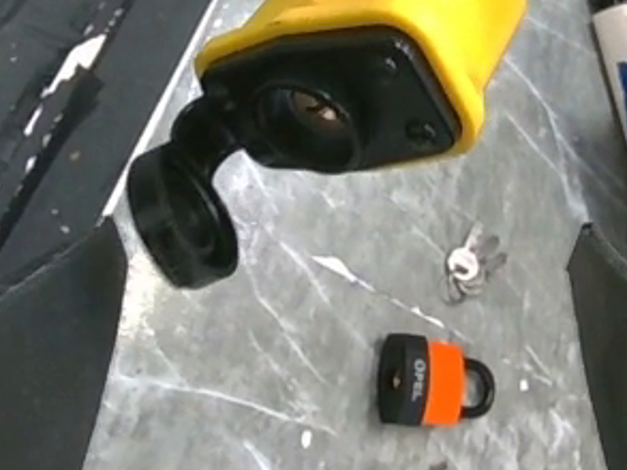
**Question:** Would you say the black cap @ <182, 218> or the orange padlock @ <431, 385> is farther from the camera? Answer in a sentence.
**Answer:** The orange padlock is the more distant one.

**Question:** Would you say the spot at <50, 327> or the spot at <302, 357> is farther from the camera? Answer in a sentence.
**Answer:** The spot at <302, 357> is the more distant one.

**Question:** Would you say the spot at <553, 229> or the spot at <208, 298> is farther from the camera? Answer in a sentence.
**Answer:** The spot at <553, 229> is the more distant one.

**Question:** Would you say the spot at <396, 287> or the spot at <50, 351> is farther from the camera? Answer in a sentence.
**Answer:** The spot at <396, 287> is the more distant one.

